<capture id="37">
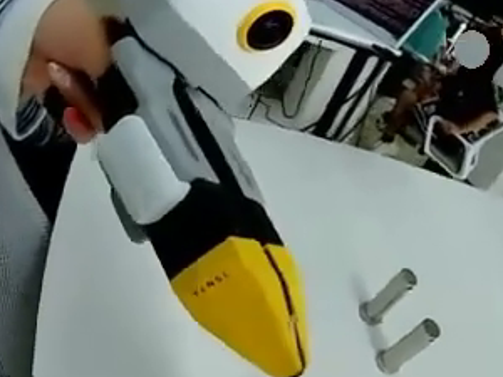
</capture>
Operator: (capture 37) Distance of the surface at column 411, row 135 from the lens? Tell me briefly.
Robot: About 217.7 centimeters.
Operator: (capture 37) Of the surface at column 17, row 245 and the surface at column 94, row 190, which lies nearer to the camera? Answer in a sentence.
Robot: The surface at column 17, row 245 sits closer.
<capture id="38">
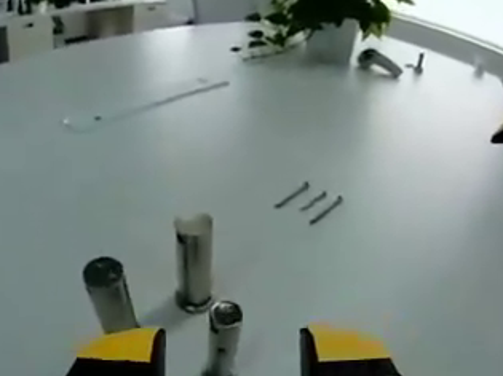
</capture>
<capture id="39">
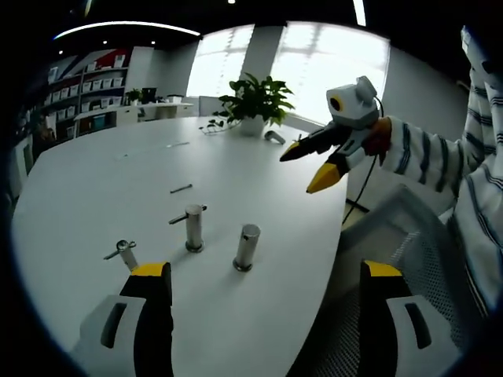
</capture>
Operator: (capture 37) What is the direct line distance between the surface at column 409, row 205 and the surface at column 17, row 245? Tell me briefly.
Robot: Roughly 52.6 centimeters in a straight line.
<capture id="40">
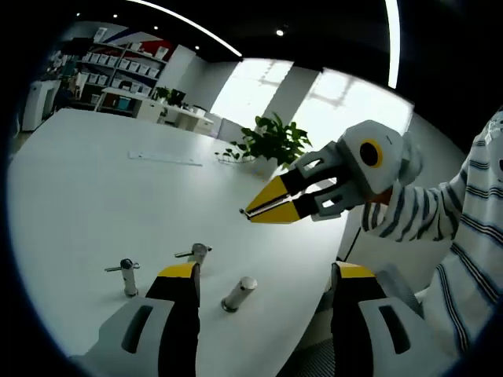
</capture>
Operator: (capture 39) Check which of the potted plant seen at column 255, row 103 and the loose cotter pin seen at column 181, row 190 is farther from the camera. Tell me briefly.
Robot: the potted plant
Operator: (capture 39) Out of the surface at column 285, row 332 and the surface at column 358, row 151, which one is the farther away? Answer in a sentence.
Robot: The farther one is the surface at column 358, row 151.
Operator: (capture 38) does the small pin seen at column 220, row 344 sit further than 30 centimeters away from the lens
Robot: No.
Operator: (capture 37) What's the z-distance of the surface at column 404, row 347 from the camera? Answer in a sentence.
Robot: I'd estimate 25.4 centimeters.
